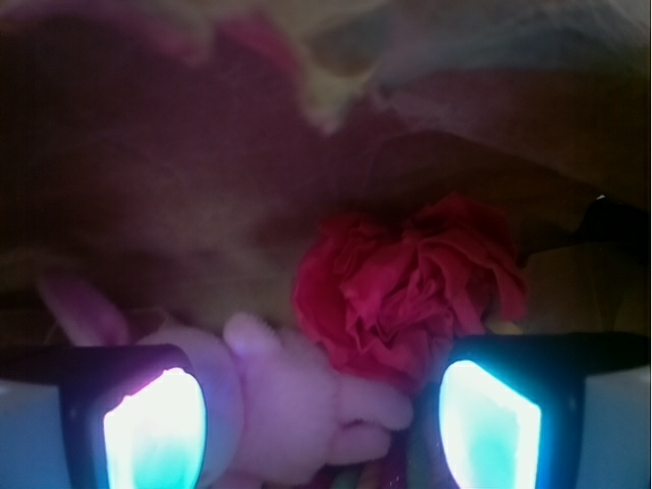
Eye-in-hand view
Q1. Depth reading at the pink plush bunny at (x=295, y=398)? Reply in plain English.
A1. The camera sees the pink plush bunny at (x=295, y=398) at a depth of 8.9 centimeters.

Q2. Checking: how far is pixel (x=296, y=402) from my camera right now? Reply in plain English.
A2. From the lens, pixel (x=296, y=402) is about 8.9 centimeters away.

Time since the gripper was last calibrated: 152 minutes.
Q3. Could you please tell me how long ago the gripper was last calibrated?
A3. 152 minutes ago

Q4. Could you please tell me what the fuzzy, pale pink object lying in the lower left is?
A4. It is a plush toy that looks like a bunny.

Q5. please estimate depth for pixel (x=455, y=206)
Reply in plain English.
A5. Pixel (x=455, y=206) lies at roughly 8.8 centimeters from the camera.

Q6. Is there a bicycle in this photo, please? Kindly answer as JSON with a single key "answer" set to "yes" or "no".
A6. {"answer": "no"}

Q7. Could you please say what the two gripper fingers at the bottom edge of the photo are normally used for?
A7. They are normally used for grasping and holding objects.

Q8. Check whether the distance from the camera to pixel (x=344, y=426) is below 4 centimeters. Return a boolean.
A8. false

